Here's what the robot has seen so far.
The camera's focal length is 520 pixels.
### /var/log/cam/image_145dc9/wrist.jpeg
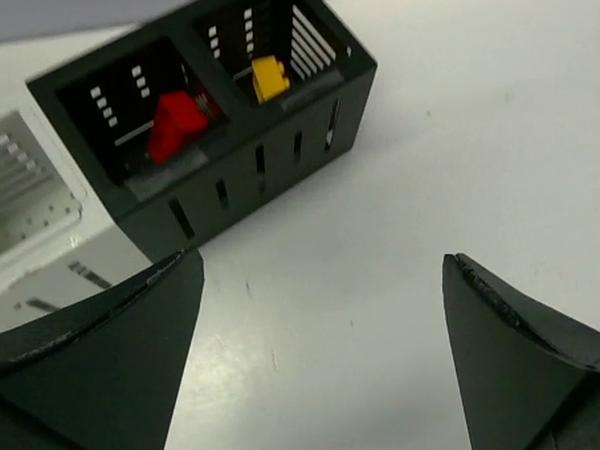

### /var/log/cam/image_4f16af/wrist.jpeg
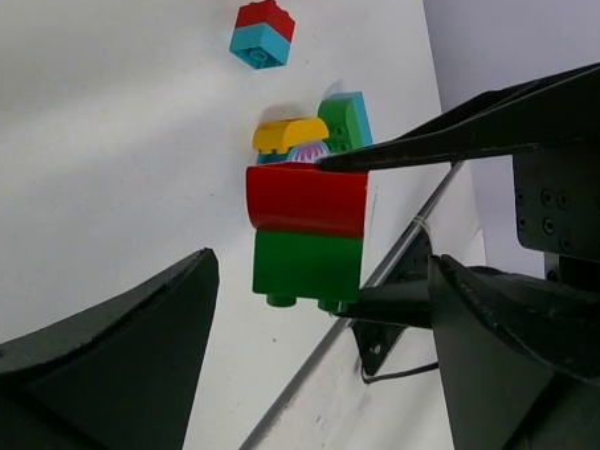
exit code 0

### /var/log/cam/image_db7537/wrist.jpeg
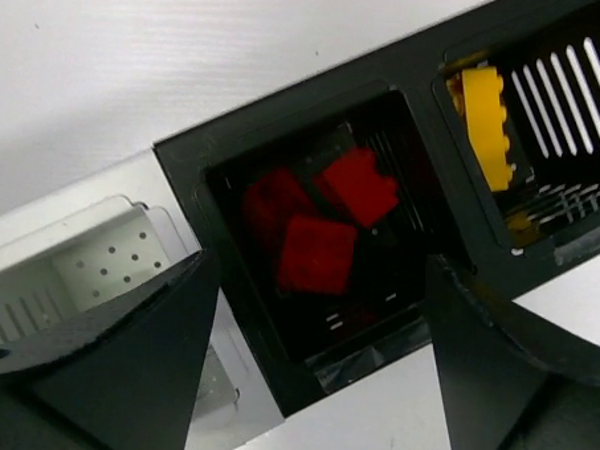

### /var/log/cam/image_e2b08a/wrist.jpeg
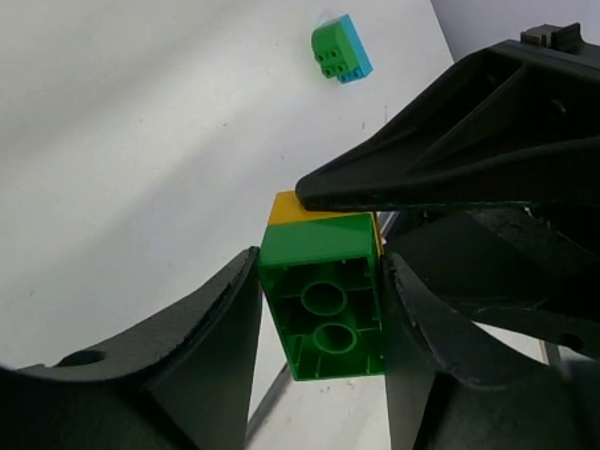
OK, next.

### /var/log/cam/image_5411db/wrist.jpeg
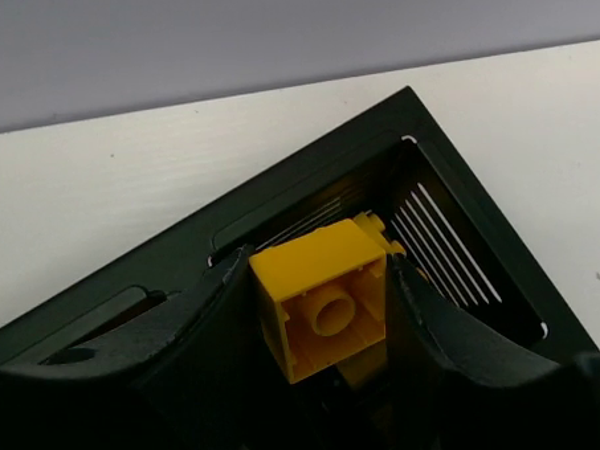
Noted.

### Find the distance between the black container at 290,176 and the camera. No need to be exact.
about 165 millimeters

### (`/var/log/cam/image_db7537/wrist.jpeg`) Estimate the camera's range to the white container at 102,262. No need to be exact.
about 281 millimeters

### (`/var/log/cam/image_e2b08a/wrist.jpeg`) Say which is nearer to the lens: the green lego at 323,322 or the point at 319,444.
the green lego at 323,322

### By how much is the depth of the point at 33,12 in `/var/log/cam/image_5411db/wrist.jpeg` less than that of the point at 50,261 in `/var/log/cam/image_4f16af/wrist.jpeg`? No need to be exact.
80 millimeters

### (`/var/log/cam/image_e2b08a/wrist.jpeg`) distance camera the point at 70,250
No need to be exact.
about 335 millimeters

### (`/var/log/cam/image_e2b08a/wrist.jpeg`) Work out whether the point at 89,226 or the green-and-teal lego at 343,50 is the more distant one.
the green-and-teal lego at 343,50

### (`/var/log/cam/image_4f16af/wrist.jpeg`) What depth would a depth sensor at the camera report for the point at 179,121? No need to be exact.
about 357 millimeters

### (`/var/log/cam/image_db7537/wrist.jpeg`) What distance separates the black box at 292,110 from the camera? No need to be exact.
about 179 millimeters

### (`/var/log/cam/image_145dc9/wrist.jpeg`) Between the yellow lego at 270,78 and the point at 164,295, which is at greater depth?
the yellow lego at 270,78

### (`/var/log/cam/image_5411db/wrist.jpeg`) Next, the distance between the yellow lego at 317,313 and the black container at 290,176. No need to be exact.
about 48 millimeters

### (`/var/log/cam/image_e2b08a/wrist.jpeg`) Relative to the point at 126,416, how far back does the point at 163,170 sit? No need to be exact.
about 329 millimeters

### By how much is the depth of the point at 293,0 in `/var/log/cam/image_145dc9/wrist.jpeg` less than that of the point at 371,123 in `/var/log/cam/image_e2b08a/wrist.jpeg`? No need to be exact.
225 millimeters

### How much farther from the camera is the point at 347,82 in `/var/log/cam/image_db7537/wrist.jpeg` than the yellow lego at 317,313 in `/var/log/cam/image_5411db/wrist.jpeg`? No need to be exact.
44 millimeters

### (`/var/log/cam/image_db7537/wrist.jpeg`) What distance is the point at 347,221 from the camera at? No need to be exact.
about 249 millimeters

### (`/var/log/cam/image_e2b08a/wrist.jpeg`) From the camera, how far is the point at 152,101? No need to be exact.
about 381 millimeters

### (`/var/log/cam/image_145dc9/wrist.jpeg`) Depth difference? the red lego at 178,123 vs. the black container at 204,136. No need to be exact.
about 47 millimeters

